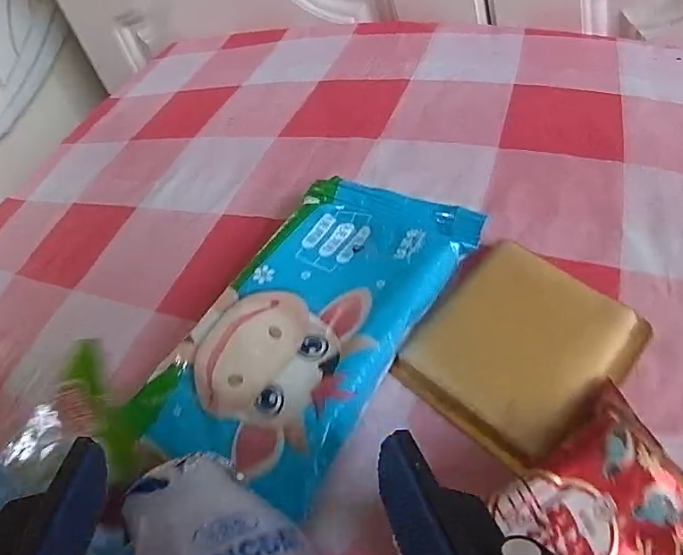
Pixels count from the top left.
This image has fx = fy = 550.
Operator: Depth to the surface at (615, 62), please. Report lengths in mm. Number only.
Robot: 251
Operator: Depth to the surface at (509, 416), please. Report lengths in mm. Number only.
Robot: 138
Operator: Depth to the surface at (381, 64), please. Report lengths in mm. Number only.
Robot: 299
Operator: Depth to the surface at (31, 181), please. Report lengths in mm. Number only.
Robot: 327
